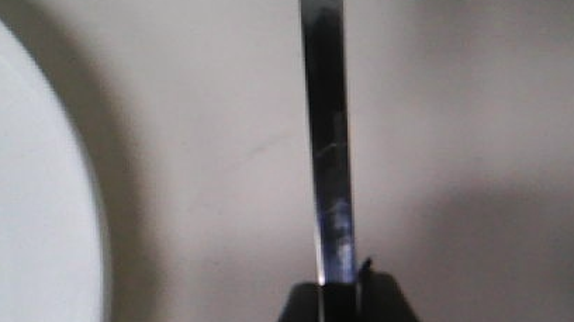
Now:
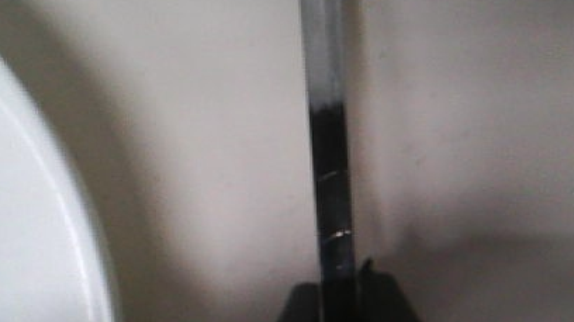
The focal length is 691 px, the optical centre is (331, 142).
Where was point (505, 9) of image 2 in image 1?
[390, 25]
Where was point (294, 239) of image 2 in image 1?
[236, 190]
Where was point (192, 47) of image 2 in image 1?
[167, 50]
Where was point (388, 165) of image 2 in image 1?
[305, 136]
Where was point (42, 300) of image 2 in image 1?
[53, 231]
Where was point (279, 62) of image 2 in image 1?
[229, 62]
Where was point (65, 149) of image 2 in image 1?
[73, 123]
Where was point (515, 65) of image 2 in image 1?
[396, 65]
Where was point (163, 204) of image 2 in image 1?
[143, 164]
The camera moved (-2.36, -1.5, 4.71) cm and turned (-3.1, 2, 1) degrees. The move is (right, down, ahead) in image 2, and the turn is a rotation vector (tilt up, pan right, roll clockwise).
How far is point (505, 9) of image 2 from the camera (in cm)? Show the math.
Same point in image 1: (390, 25)
Lens distortion: small
With the camera's turn undone = (390, 25) rotated by (3.1, -2, -1) degrees = (364, -14)
Disparity in x = 364 − 505 = -141 px
Pixels from centre = 364 − 331 = 33 px
Depth = (focal length × move right − pixels from centre × move ahead) ÷ disparity = (691 × (-2.36) − 33 × 4.71) ÷ (-141) = (-1630.76 − 155.43) ÷ (-141) = -1786.19 ÷ (-141) = 12.7 cm
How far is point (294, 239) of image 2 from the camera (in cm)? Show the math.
Same point in image 1: (236, 190)
Lens distortion: small
With the camera's turn undone = (236, 190) rotated by (3.1, -2, -1) degrees = (212, 155)
Disparity in y = 155 − 239 = -84 px
Pixels from centre = 155 − 142 = 13 px
Depth = (focal length × move down − pixels from centre × move ahead) ÷ disparity = (691 × (-1.5) − 13 × 4.71) ÷ (-84) = (-1036.5 − 61.23) ÷ (-84) = -1097.73 ÷ (-84) = 13.1 cm
